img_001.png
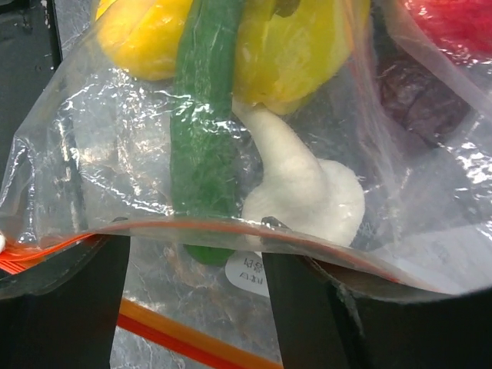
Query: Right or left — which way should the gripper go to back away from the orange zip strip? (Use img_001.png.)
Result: right
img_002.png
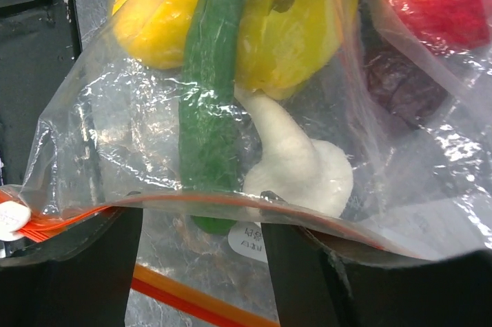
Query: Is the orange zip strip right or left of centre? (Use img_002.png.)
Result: left
